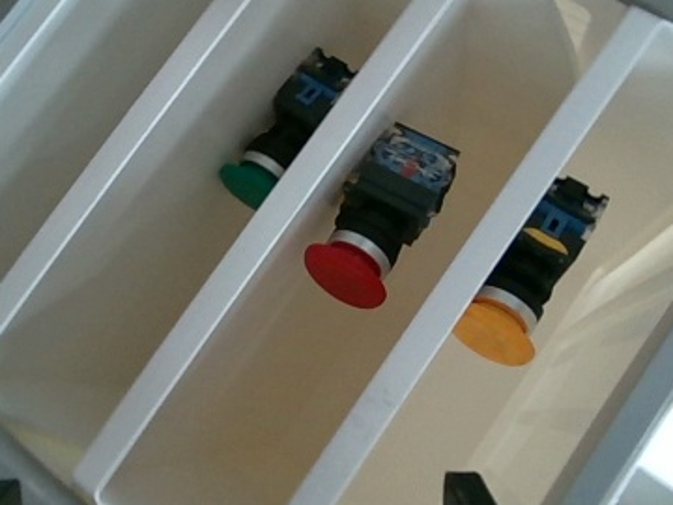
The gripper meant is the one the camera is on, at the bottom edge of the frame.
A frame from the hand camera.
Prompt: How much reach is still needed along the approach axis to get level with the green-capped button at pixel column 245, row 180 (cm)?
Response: The forward distance from the fingertips along the gripper's pointing direction to the green-capped button at pixel column 245, row 180 is 19.6 centimetres.

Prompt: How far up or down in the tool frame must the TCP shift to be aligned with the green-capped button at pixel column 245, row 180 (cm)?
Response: The up/down move of the end effector in its own frame that lines it up with the green-capped button at pixel column 245, row 180 is 6.4 centimetres up.

